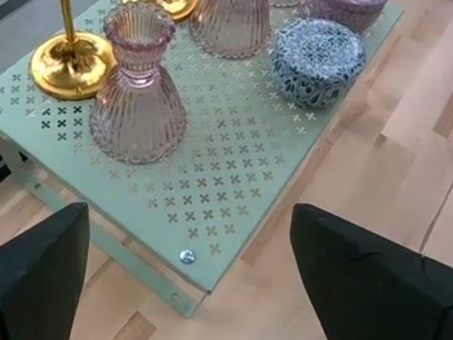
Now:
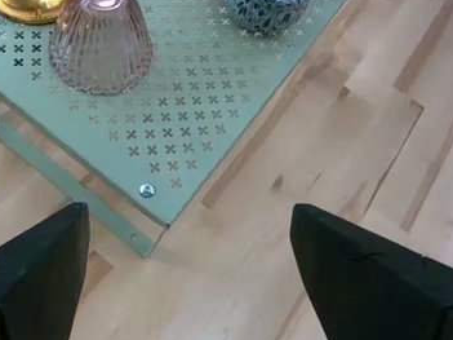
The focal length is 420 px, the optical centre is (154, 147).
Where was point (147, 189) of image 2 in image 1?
[187, 255]
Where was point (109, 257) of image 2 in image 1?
[151, 318]
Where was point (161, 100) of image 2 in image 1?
[197, 166]
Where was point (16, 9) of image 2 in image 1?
[58, 87]
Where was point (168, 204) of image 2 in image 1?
[209, 270]
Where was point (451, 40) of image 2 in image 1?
out of view
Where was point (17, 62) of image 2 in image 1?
[60, 136]
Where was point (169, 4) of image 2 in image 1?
[200, 72]
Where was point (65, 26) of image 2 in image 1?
[104, 102]
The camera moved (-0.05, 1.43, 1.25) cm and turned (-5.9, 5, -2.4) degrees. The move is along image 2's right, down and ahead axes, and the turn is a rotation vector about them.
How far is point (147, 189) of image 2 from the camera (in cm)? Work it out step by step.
Same point in image 1: (187, 255)
Lens distortion: small
With the camera's turn undone = (187, 255) rotated by (5.9, -5, 2.4) degrees = (146, 210)
Disparity in y = 210 - 189 = 21 px
Pixels from centre = 210 - 147 = 63 px
Depth = (focal length * move down - pixels from centre * move ahead) / disparity = (420 * 1.43 - 63 * 1.25) / 21 = (600.6 - 78.75) / 21 = 521.85 / 21 = 24.9 cm
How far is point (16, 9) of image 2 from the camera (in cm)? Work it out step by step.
Same point in image 1: (58, 87)
Lens distortion: small
With the camera's turn undone = (58, 87) rotated by (5.9, -5, 2.4) degrees = (20, 35)
Disparity in y = 35 - 9 = 26 px
Pixels from centre = 35 - 147 = -112 px
Depth = (focal length * move down - pixels from centre * move ahead) / disparity = (420 * 1.43 - (-112) * 1.25) / 26 = (600.6 - (-140)) / 26 = 740.6 / 26 = 28.5 cm
